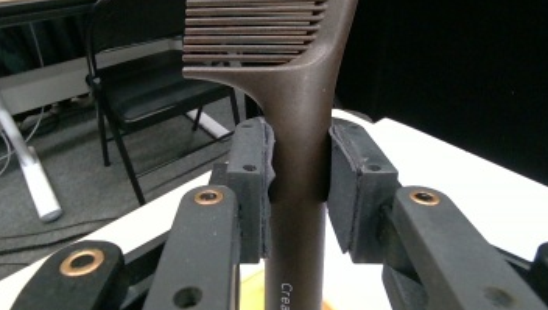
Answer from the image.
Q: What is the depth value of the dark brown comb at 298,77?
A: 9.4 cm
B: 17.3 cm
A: A
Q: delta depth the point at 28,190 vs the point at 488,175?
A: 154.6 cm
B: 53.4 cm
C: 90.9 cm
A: C
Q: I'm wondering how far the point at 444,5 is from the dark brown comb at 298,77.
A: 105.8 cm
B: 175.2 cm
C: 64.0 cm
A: A
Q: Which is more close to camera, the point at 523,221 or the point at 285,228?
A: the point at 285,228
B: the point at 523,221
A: A
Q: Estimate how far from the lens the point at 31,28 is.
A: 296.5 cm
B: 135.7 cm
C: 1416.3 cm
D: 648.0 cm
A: B
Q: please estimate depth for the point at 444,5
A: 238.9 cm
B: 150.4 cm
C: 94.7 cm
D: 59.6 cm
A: C
